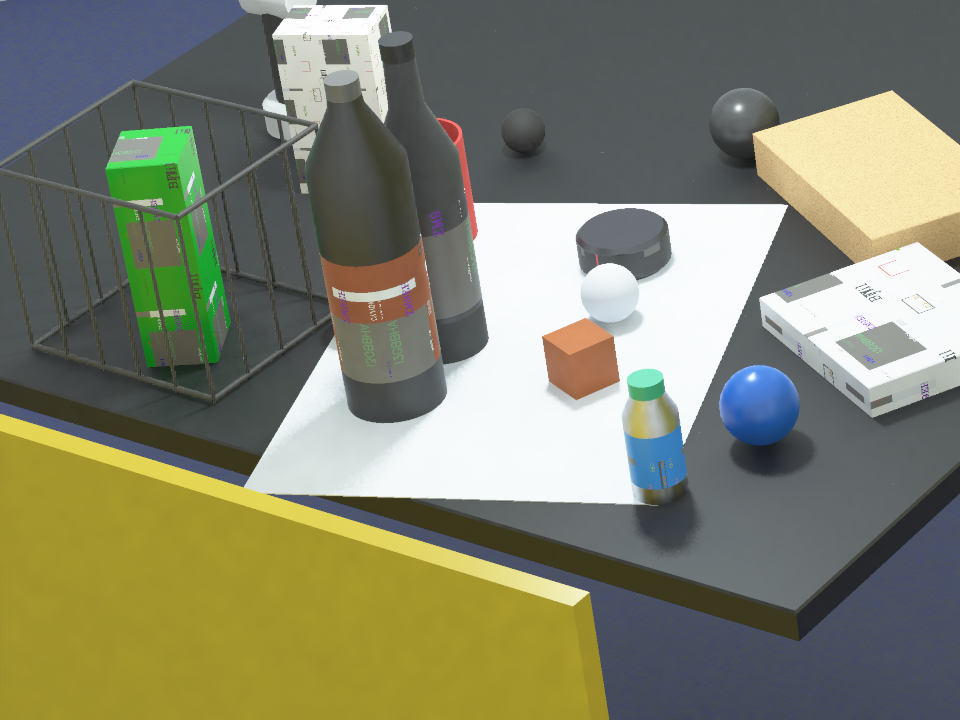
### Less than 2.1 m between the lens and the spot at (856, 385)?
No

### If you measured from the camera, would the block at pixel (581, 358) or the spot at (233, 8) be closer?
The block at pixel (581, 358)

### How far is the bottle at pixel (653, 440) from where the picture was taken?
3.22 m

### Find the distance between the ball at pixel (609, 293) and the camera.
3.49 m

